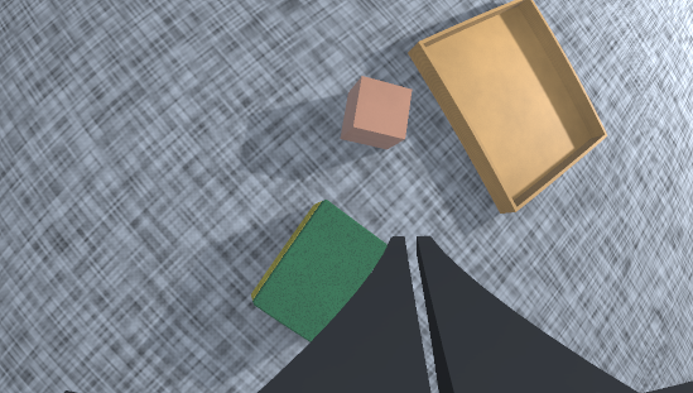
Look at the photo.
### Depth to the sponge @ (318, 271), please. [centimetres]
Somewhere near 29.6 cm.

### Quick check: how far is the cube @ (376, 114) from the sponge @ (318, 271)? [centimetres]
I get 11.9 cm.

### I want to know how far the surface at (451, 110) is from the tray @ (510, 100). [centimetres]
Around 7.5 cm, point to point.

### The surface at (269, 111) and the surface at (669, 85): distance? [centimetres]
Straight line: 52.2 cm.

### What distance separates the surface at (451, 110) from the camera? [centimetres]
36.4 cm, roughly.

